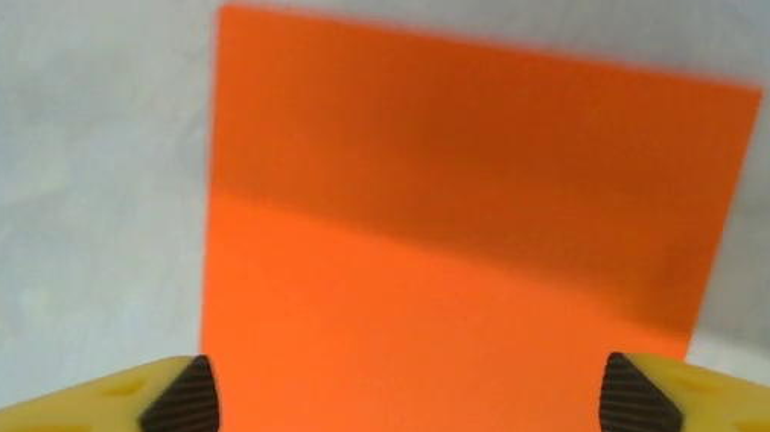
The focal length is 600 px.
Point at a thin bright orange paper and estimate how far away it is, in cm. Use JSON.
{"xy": [452, 219], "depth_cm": 11.5}
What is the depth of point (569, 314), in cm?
11.1
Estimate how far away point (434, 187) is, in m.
0.12
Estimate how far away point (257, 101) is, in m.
0.12
